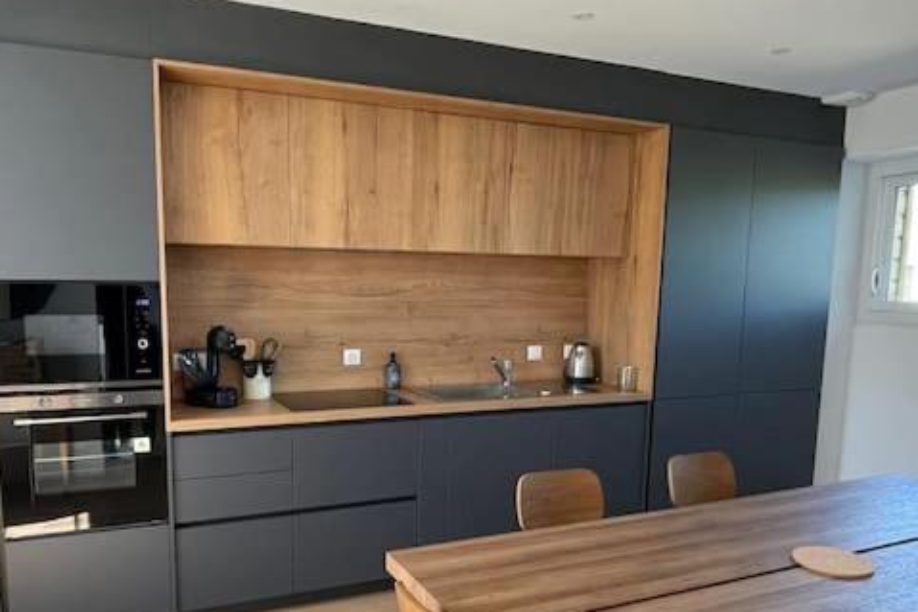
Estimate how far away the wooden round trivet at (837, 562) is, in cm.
189.1
